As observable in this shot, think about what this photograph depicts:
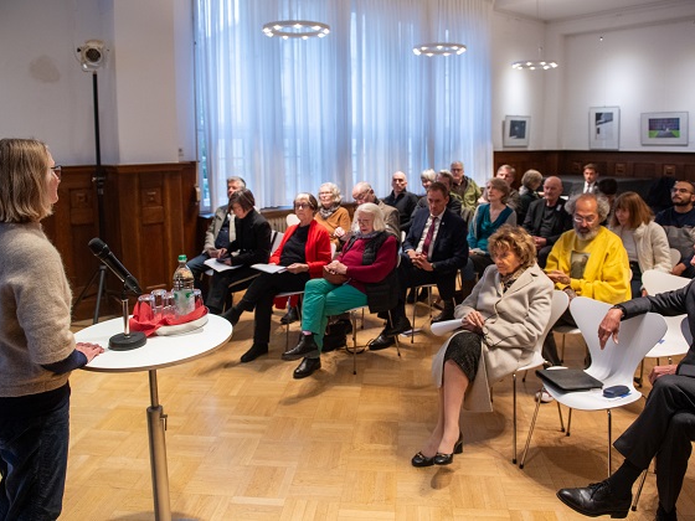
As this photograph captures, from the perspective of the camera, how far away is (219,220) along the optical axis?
6287 mm

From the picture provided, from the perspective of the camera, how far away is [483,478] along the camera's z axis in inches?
130

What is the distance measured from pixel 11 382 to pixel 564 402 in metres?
2.37

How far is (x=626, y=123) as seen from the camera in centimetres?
1131

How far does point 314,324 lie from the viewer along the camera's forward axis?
4.69 meters

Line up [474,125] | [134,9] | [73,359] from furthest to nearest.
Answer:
[474,125], [134,9], [73,359]

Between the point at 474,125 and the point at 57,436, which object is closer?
the point at 57,436

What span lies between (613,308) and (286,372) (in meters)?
2.40

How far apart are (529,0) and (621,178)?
3195 mm

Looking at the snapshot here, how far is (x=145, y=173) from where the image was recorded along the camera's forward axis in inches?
243

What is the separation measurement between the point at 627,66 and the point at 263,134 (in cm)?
707

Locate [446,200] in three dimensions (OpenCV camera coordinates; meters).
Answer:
(0.83, -0.50, 5.55)

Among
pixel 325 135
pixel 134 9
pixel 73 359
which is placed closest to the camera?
pixel 73 359

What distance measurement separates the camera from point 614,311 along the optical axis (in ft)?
10.7

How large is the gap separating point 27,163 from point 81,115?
445cm

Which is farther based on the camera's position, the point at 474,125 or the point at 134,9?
the point at 474,125

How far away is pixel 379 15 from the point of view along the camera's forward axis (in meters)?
8.52

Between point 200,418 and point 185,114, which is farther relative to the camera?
point 185,114

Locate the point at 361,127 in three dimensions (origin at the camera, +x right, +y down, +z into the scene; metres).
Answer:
(0.18, -1.70, 8.45)

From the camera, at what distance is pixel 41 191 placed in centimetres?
204

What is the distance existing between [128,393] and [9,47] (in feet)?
10.8

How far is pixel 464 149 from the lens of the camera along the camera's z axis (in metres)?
10.2

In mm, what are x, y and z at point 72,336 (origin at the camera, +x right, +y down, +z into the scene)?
(-859, 238, 2074)
